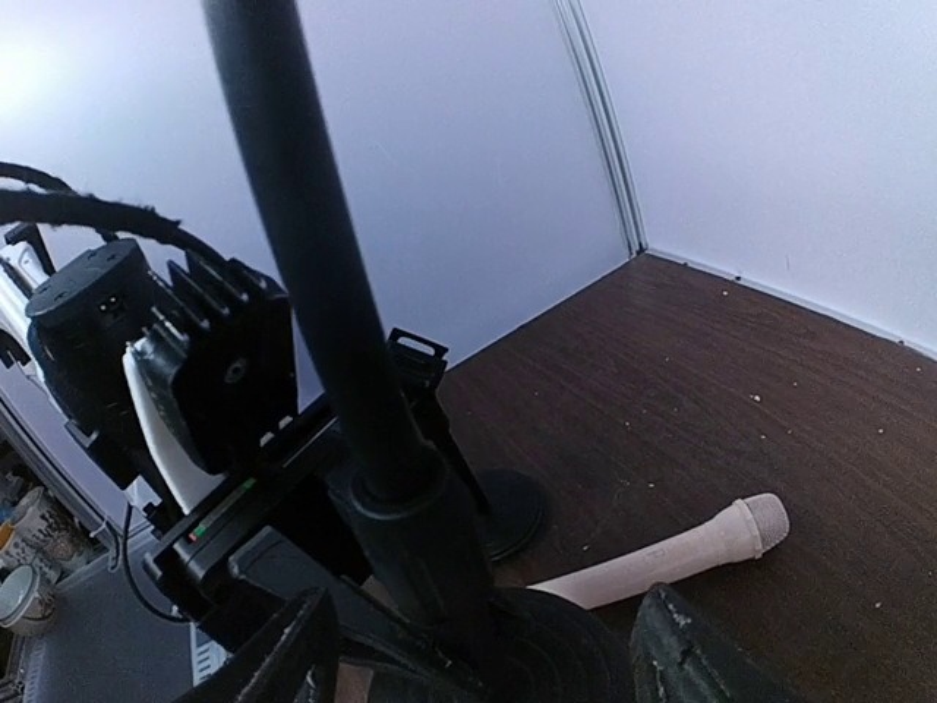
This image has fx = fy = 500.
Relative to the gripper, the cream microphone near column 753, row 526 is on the right.
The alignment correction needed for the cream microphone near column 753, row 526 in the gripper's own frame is 19.9 cm right and 15.4 cm down.
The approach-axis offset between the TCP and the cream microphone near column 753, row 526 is 16.7 cm.
